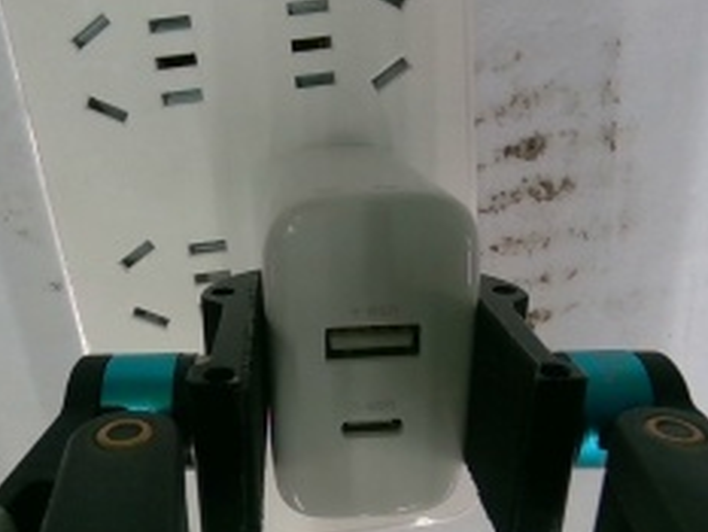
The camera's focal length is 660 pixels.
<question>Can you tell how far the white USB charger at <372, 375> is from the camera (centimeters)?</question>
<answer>9.6 centimeters</answer>
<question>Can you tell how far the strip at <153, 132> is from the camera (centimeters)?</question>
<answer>12.6 centimeters</answer>
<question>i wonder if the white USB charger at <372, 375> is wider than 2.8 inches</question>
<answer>No</answer>
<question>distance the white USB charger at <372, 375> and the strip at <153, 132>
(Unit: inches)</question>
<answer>2.6 inches</answer>
